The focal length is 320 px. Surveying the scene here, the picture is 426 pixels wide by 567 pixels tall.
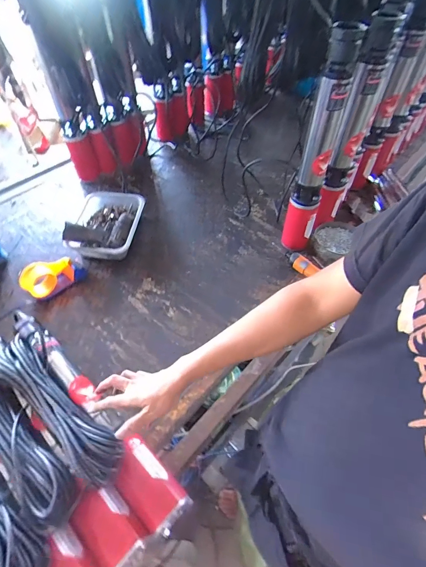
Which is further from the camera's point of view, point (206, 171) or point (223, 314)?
point (206, 171)

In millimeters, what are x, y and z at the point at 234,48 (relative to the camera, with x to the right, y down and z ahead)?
(100, -1105, 1510)

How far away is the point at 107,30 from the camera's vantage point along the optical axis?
822mm

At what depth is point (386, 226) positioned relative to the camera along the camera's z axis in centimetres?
38.1

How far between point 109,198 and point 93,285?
0.33 metres

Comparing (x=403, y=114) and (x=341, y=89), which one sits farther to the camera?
(x=403, y=114)

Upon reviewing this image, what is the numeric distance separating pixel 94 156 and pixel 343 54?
33.37 inches

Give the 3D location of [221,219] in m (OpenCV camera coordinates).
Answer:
(0.029, -0.217, 1.091)

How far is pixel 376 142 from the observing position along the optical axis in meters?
1.08

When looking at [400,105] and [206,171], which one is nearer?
[400,105]

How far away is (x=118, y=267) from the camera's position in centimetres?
92.2

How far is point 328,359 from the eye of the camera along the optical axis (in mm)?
443

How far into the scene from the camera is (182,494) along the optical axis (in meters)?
0.55

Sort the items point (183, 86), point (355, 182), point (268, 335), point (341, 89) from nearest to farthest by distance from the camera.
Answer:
1. point (268, 335)
2. point (341, 89)
3. point (355, 182)
4. point (183, 86)

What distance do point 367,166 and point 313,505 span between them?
1.13 m

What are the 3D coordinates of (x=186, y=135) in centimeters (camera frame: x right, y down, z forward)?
(-11.4, -64.2, 139.3)

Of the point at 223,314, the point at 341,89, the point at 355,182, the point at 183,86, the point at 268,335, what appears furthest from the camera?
the point at 183,86

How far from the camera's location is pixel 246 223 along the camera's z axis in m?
1.07

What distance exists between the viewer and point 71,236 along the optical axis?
2.948 ft

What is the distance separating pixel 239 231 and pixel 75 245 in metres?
0.50

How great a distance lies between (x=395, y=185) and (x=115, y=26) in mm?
1088

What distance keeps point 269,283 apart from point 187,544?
1.05m

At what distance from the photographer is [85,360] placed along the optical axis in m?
0.76
